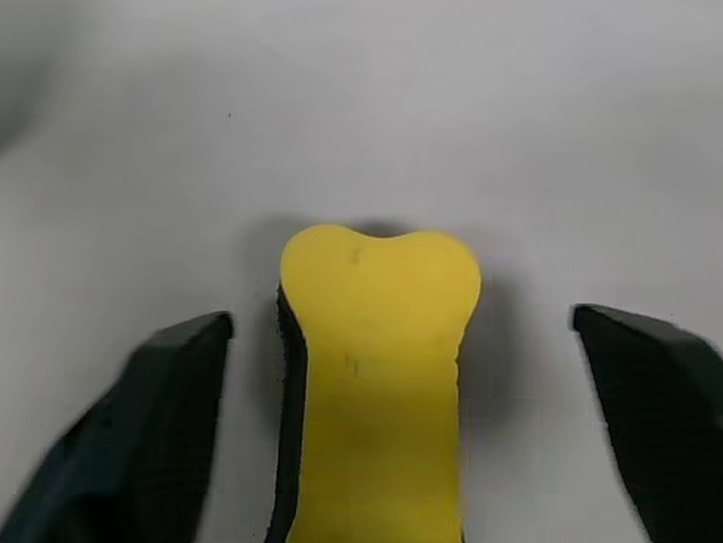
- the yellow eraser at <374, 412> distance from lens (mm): 93
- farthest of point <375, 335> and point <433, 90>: point <433, 90>
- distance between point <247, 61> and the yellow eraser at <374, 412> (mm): 77
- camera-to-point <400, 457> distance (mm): 91
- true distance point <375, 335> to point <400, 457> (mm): 20
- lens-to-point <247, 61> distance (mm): 123
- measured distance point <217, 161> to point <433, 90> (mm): 49
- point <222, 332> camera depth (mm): 105
